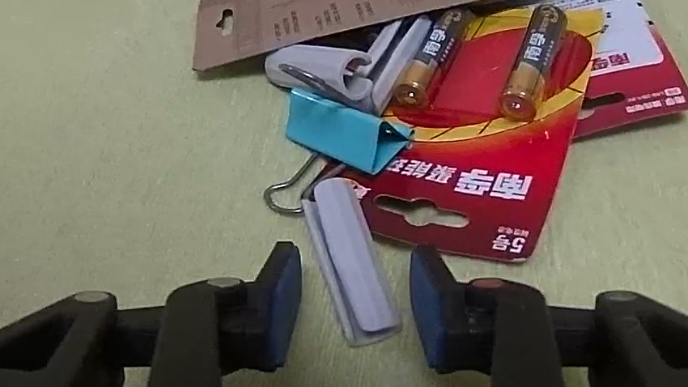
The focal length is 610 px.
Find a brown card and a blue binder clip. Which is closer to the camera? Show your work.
Brown card: pixel (371, 3), depth ≈ 24.6 cm
Blue binder clip: pixel (346, 133), depth ≈ 19.6 cm
Compare the depths: 19.6 < 24.6
Closer: blue binder clip
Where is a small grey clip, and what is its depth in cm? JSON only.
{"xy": [353, 270], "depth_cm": 14.8}
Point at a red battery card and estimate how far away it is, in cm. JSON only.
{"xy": [475, 157], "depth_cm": 19.4}
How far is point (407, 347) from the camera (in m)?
0.14
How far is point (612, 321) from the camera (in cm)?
8.1
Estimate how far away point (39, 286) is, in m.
0.16
